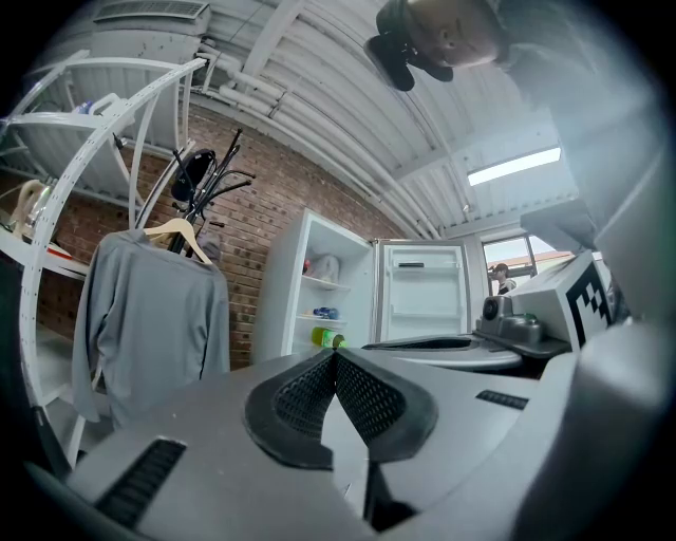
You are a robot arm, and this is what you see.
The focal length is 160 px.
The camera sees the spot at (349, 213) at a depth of 170.3 cm.
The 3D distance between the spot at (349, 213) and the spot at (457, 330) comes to 147.9 cm.
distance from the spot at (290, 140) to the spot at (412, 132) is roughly 130.3 cm
